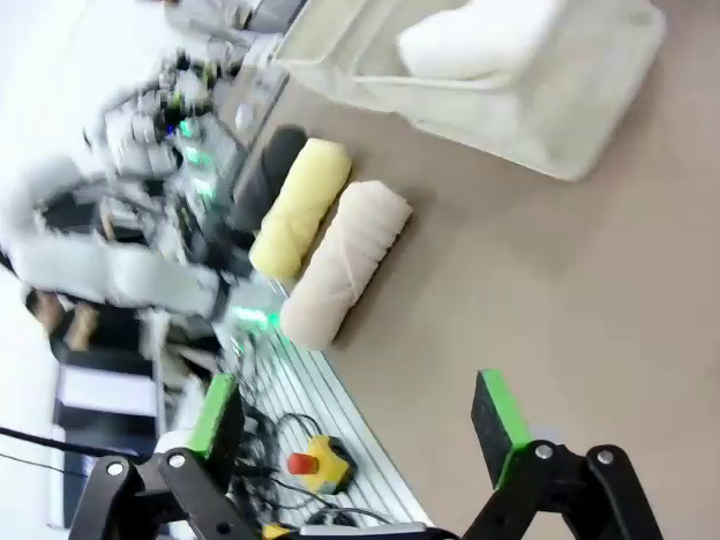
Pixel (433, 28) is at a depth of 41.8 cm.
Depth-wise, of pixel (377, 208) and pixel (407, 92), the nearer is pixel (407, 92).
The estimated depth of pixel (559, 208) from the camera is 33.5 cm.
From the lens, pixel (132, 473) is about 8.9 cm away.
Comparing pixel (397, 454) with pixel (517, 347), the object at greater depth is pixel (397, 454).
